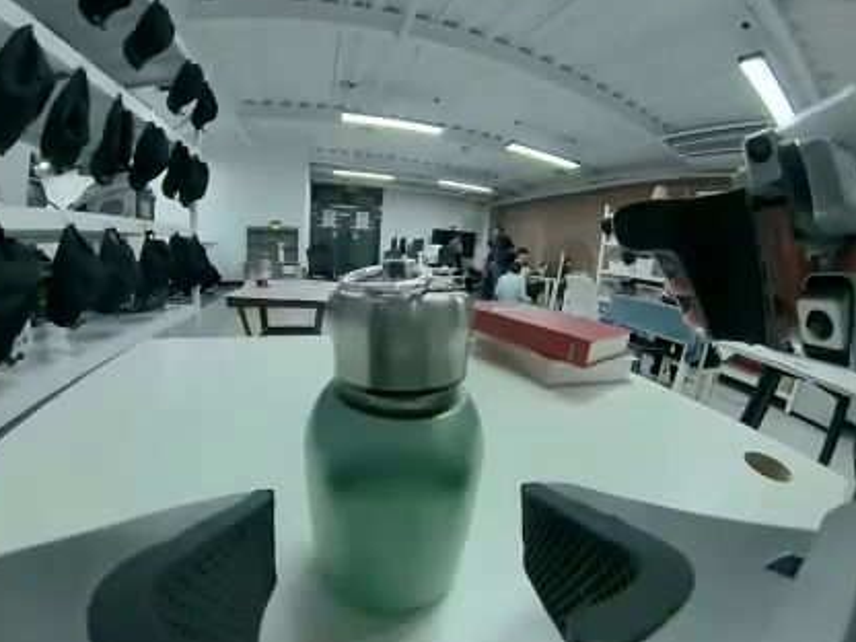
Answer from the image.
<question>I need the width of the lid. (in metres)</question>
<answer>0.042 m</answer>
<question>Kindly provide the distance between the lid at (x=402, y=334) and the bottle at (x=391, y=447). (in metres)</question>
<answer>0.034 m</answer>
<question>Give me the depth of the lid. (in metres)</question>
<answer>0.086 m</answer>
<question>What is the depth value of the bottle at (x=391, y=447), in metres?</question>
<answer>0.090 m</answer>
